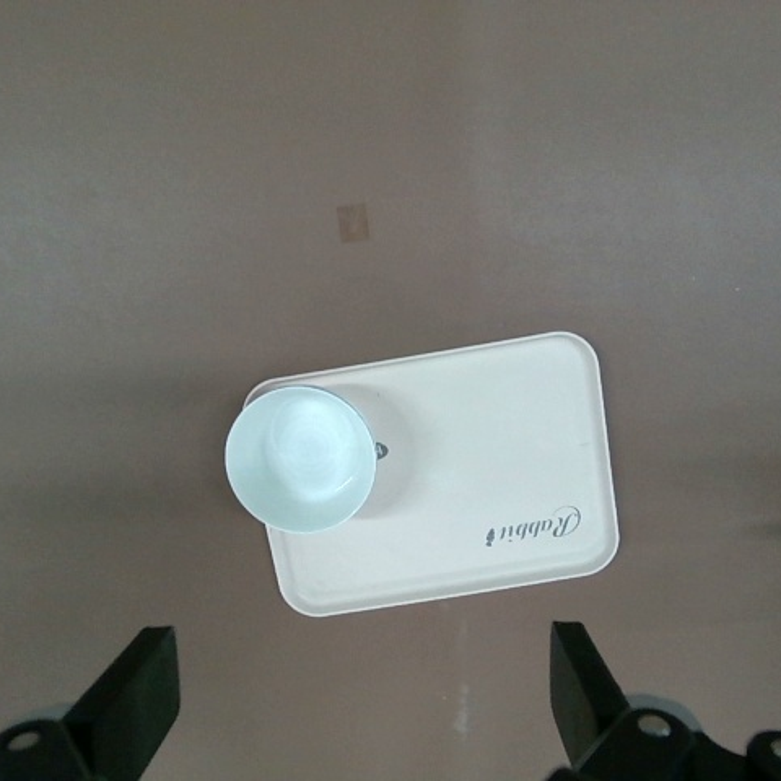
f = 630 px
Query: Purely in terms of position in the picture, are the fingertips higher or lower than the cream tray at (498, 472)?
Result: Lower
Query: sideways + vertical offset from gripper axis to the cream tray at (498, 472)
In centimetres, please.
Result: Right 9.0 centimetres, then down 3.7 centimetres
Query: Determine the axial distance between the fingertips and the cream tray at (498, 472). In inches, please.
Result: 15.2 inches
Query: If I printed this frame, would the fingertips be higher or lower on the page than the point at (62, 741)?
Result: Higher
